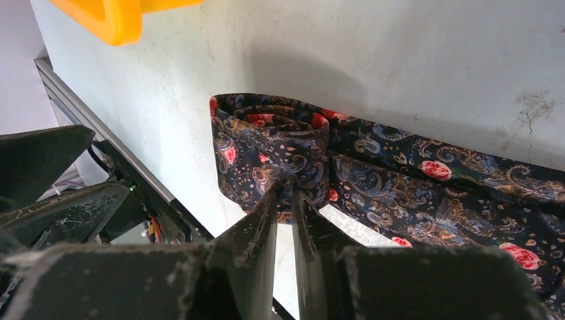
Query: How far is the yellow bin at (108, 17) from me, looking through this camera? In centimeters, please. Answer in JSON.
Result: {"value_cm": 12.5}
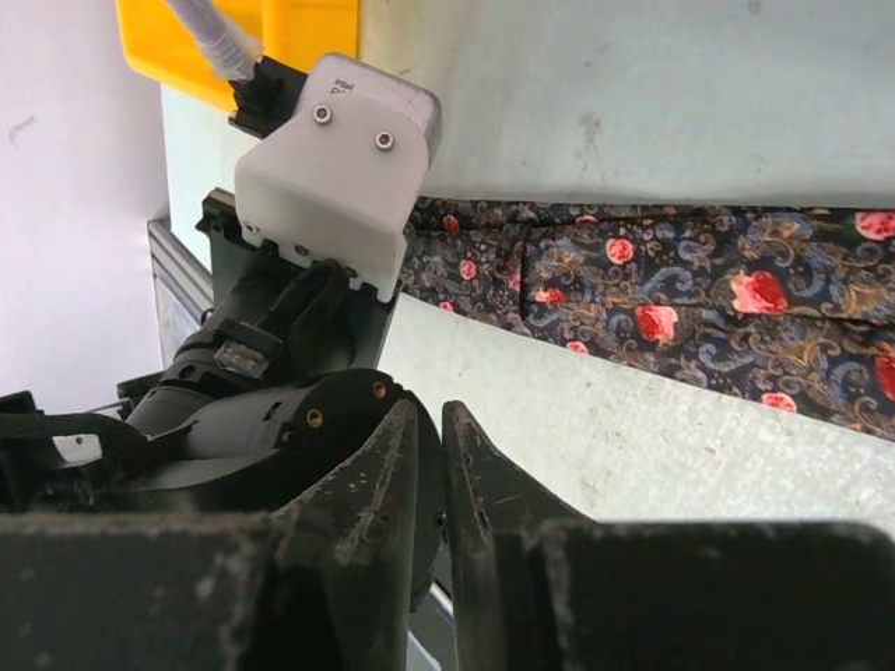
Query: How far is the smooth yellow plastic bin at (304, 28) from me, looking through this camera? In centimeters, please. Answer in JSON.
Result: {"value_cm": 30.8}
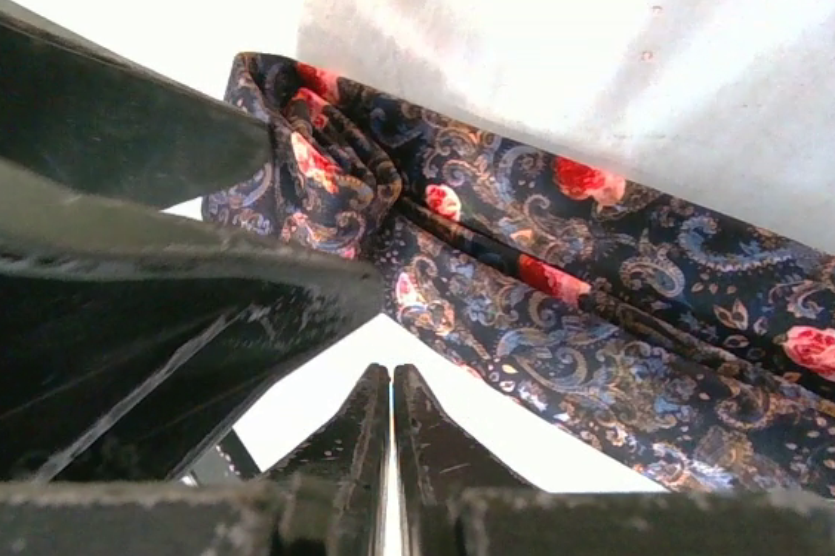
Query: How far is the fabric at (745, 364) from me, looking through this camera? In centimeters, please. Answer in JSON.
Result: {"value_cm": 12.4}
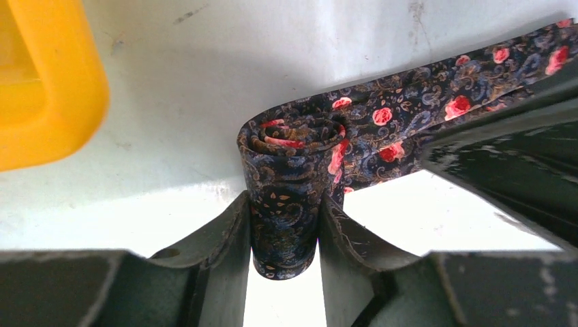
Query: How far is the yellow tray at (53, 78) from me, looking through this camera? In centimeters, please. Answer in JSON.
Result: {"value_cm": 6.8}
